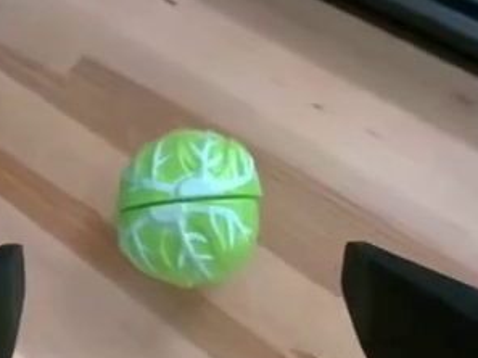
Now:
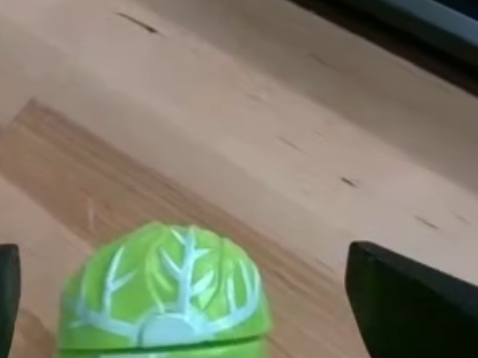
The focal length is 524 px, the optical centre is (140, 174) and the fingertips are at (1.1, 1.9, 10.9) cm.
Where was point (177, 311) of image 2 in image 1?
[200, 176]
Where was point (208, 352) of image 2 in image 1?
[220, 201]
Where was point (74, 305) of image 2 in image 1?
[131, 178]
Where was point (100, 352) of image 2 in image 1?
[150, 205]
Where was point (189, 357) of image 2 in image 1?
[208, 204]
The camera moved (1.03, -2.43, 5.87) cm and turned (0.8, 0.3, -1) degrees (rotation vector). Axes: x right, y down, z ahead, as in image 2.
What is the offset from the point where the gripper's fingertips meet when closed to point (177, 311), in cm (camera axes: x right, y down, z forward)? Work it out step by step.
Match in image 1: (200, 176)
Lens distortion: small
Without the rotation = (200, 176) rotated by (-0.8, -0.3, 1) degrees = (197, 184)
Disparity in y = 184 − 311 = -127 px
Pixels from centre = 184 − 174 = 10 px
Depth = (focal length × move down − pixels from centre × move ahead) / disparity = (524 × (-2.43) − 10 × 5.87) / (-127) = (-1273.32 − 58.7) / (-127) = -1332.02 / (-127) = 10.5 cm
Right of the camera = (x − centre x) × depth / focal length = (177 − 140) × 10.5 / 524 = 0.7 cm
Down from the camera = (y − centre y) × depth / focal length = (311 − 174) × 10.5 / 524 = 2.7 cm
From the fingertips = (right, down, depth) − fingertips = (0.7, 2.7, 10.5) − (1.1, 1.9, 10.9) = (-0.4, 0.8, -0.4) cm
Would the fingertips close on that exact spot? yes
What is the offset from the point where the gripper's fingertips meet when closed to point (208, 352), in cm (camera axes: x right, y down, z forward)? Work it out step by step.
Match in image 1: (220, 201)
Lens distortion: small
Without the rotation = (220, 201) rotated by (-0.8, -0.3, 1) degrees = (217, 210)
Disparity in y = 210 − 352 = -142 px
Pixels from centre = 210 − 174 = 36 px
Depth = (focal length × move down − pixels from centre × move ahead) / disparity = (524 × (-2.43) − 36 × 5.87) / (-142) = (-1273.32 − 211.32) / (-142) = -1484.64 / (-142) = 10.5 cm
Right of the camera = (x − centre x) × depth / focal length = (208 − 140) × 10.5 / 524 = 1.4 cm
Down from the camera = (y − centre y) × depth / focal length = (352 − 174) × 10.5 / 524 = 3.6 cm
From the fingertips = (right, down, depth) − fingertips = (1.4, 3.6, 10.5) − (1.1, 1.9, 10.9) = (0.3, 1.7, -0.4) cm
Would the fingertips close on that exact spot? maybe
